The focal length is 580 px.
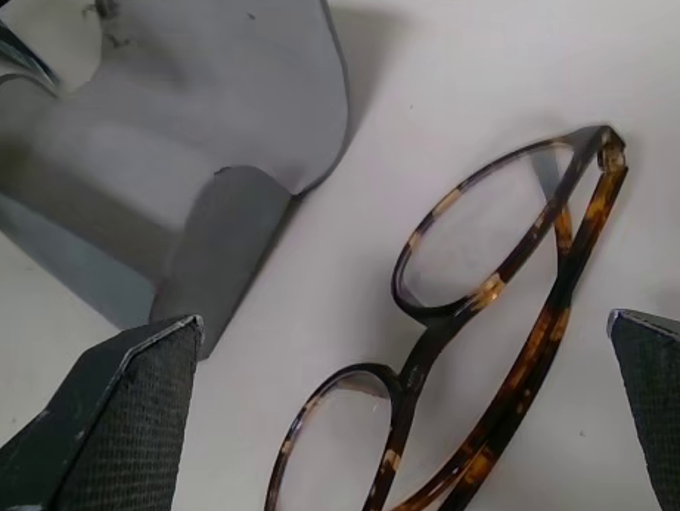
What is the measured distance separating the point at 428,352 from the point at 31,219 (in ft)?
0.40

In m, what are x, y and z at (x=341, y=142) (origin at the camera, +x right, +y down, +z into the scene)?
(0.000, -0.034, 0.181)

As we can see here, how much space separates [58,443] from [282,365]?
0.10m

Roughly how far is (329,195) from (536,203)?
60mm

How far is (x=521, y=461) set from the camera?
0.392 ft

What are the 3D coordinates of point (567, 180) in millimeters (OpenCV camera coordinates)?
(54, -18, 140)

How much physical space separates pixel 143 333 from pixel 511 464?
81 mm

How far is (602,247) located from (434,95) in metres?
0.07

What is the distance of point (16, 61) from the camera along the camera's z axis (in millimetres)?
174

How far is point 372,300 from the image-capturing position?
0.15 metres

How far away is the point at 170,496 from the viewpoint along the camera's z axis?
0.08 m

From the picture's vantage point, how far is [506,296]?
0.451ft

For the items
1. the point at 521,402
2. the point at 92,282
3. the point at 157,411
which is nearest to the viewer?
the point at 157,411

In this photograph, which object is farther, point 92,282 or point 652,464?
point 92,282

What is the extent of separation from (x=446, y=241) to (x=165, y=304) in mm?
74

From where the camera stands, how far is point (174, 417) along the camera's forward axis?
8.6 cm

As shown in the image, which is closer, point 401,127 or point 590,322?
point 590,322

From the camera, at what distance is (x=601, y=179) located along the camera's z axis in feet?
0.46

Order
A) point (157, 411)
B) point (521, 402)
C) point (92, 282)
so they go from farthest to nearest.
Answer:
point (92, 282)
point (521, 402)
point (157, 411)

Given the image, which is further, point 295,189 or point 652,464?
point 295,189

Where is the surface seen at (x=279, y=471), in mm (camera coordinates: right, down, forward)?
(-15, 53, 140)

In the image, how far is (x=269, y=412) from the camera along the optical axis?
150 mm

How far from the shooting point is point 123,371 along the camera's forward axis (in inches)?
2.78
